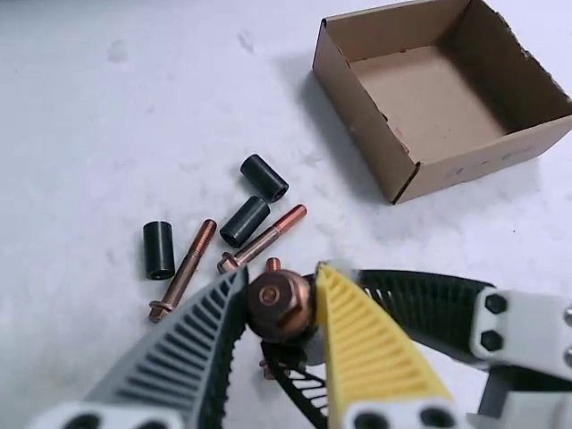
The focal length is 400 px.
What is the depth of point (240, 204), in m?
0.285
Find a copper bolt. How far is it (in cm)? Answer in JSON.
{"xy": [279, 307], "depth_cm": 11.7}
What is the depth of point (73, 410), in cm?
7.5
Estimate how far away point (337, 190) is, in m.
0.300
